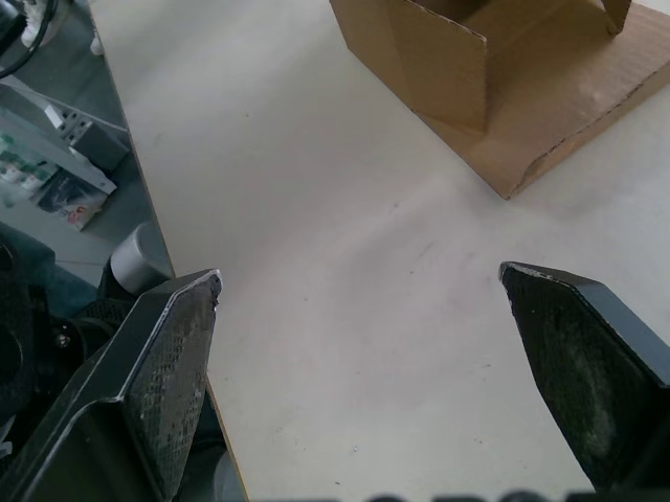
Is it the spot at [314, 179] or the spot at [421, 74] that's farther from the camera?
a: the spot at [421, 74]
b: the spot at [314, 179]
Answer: b
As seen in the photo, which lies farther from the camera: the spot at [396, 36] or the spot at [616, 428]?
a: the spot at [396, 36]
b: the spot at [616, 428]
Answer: a
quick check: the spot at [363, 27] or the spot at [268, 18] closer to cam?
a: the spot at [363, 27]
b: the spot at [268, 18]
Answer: a
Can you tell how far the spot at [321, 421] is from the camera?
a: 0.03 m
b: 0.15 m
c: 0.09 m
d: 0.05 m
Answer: b
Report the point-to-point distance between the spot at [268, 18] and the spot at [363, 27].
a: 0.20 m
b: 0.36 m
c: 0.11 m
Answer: c
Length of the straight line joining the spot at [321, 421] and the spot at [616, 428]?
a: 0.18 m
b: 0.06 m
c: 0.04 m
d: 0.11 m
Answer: d
